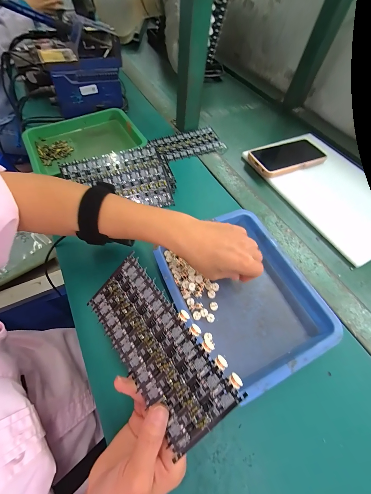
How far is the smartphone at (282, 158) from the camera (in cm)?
46.3
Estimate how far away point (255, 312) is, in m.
0.274
